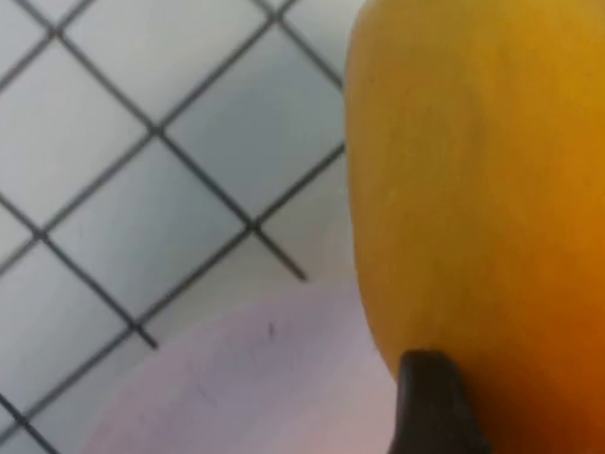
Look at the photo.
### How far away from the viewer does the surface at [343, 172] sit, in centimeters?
22.0 centimeters

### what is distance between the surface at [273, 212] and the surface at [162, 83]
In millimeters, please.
51 millimeters

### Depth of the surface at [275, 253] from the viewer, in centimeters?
22.5 centimeters

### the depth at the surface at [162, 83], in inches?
8.8 inches

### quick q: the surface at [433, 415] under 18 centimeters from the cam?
Yes

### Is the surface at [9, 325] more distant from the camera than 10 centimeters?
Yes

